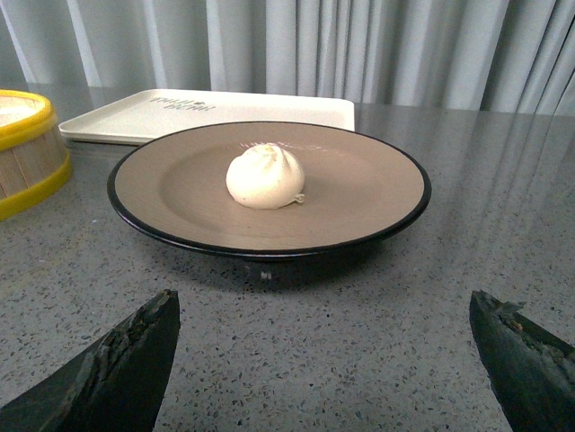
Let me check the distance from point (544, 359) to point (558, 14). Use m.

Estimated: 0.680 m.

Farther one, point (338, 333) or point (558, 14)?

Point (558, 14), it's more distant.

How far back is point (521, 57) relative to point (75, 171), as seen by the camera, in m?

Roughly 0.222 m.

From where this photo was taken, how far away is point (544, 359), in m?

Its depth is about 0.073 m.

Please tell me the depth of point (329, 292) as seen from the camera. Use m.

Somewhere near 0.216 m.

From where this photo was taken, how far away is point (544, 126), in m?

The depth is 0.557 m.

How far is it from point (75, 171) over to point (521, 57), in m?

Close to 0.682 m.

